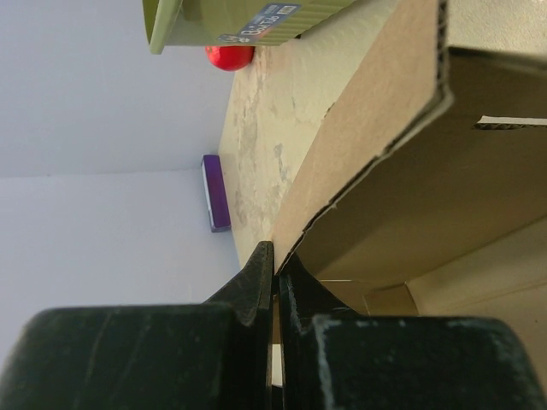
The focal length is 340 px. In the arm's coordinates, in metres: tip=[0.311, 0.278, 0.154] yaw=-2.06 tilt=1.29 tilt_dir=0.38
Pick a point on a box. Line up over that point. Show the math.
Box: pixel (413, 209)
Going straight down, the gripper lands at: (361, 240)
Error right in the picture ≈ 0.024 m
Error up in the picture ≈ 0.019 m
Picture right, in the arm's axes = (cos(yaw), sin(yaw)) = (cos(-2.06), sin(-2.06)) = (-0.470, -0.883)
Picture up, in the arm's axes = (-sin(yaw), cos(yaw)) = (0.883, -0.470)
Move = error right × picture right + error up × picture up = 0.024 × (-0.470, -0.883) + 0.019 × (0.883, -0.470) = (0.005, -0.030) m
New position = tip + move = (0.311, 0.278) + (0.005, -0.030) = (0.316, 0.248) m
Length of the move = √(0.005² + (-0.030)²) = 0.030 m
Lined up before moving (within 0.02 m)? 0.030 ≥ 0.02, so no
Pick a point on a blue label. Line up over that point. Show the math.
Blue label: pixel (274, 13)
Going straight down, the gripper lands at: (361, 240)
Error right in the picture ≈ -0.141 m
Error up in the picture ≈ 0.147 m
Picture right, in the arm's axes = (cos(yaw), sin(yaw)) = (cos(-2.06), sin(-2.06)) = (-0.470, -0.883)
Picture up, in the arm's axes = (-sin(yaw), cos(yaw)) = (0.883, -0.470)
Move = error right × picture right + error up × picture up = -0.141 × (-0.470, -0.883) + 0.147 × (0.883, -0.470) = (0.196, 0.055) m
New position = tip + move = (0.311, 0.278) + (0.196, 0.055) = (0.507, 0.333) m
Length of the move = √(0.196² + 0.055²) = 0.204 m
Lined up before moving (within 0.02 m)? 0.204 ≥ 0.02, so no
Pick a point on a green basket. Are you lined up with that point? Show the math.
Green basket: pixel (173, 21)
Going straight down, the gripper lands at: (361, 240)
Error right in the picture ≈ -0.147 m
Error up in the picture ≈ 0.134 m
Picture right, in the arm's axes = (cos(yaw), sin(yaw)) = (cos(-2.06), sin(-2.06)) = (-0.470, -0.883)
Picture up, in the arm's axes = (-sin(yaw), cos(yaw)) = (0.883, -0.470)
Move = error right × picture right + error up × picture up = -0.147 × (-0.470, -0.883) + 0.134 × (0.883, -0.470) = (0.187, 0.067) m
New position = tip + move = (0.311, 0.278) + (0.187, 0.067) = (0.498, 0.345) m
Length of the move = √(0.187² + 0.067²) = 0.199 m
Lined up (within 0.02 m)? 0.199 ≥ 0.02, so no
